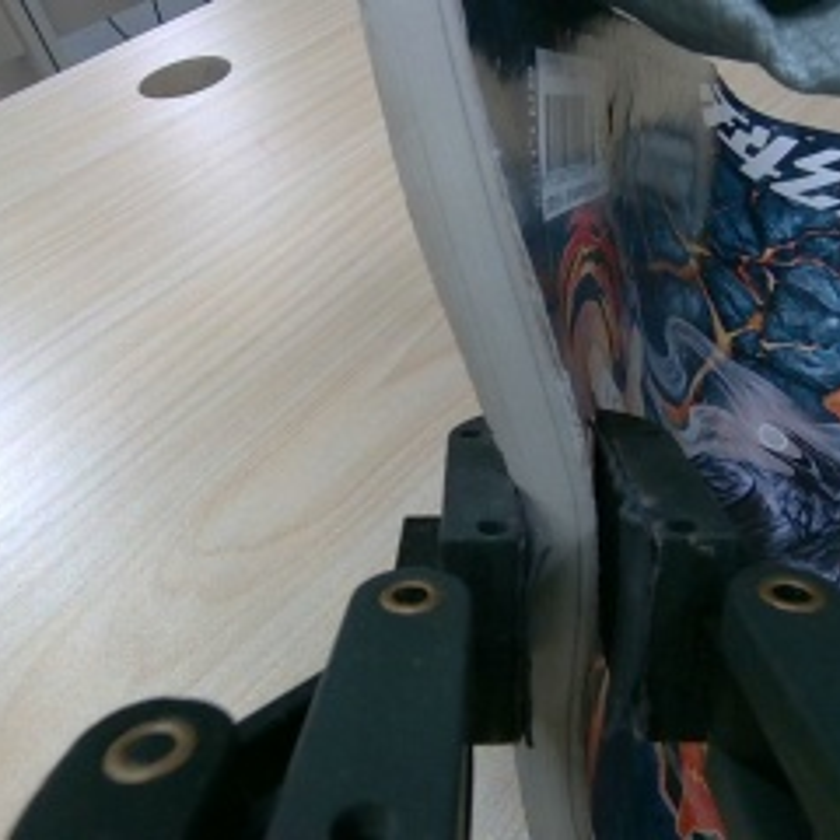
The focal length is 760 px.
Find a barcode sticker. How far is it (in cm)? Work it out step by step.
Position in the image: (568, 78)
Opposite edges: (570, 57), (570, 208)
Size in the image = 208 - 57 = 151 px
True size ≈ 2.0 cm
Depth = focal length × true size / size in the image = 760 × 2.0 / 151 = 10.1 cm
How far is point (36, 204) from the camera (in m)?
0.324
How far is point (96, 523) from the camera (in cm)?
20.1
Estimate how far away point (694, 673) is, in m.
0.074
